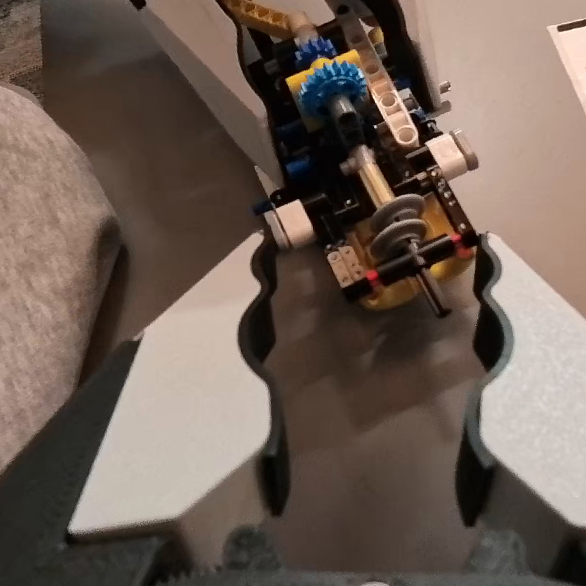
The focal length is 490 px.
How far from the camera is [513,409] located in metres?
0.073

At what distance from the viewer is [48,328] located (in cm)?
18.0

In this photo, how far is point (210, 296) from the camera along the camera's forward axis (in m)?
0.108

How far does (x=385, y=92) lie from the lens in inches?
6.06

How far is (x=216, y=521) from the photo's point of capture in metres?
0.069

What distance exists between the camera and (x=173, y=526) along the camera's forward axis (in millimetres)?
67

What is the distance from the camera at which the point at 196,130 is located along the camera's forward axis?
238mm

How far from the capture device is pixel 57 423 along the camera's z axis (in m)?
0.083
